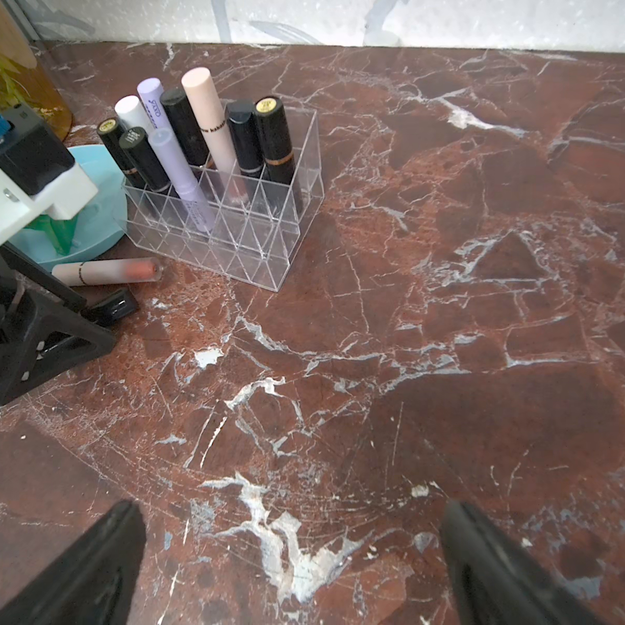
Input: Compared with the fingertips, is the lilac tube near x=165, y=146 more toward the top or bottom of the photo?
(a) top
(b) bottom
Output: (a) top
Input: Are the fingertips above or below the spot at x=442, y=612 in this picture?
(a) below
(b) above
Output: (b) above
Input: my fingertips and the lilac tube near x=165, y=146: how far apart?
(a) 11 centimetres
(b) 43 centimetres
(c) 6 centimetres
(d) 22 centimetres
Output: (d) 22 centimetres
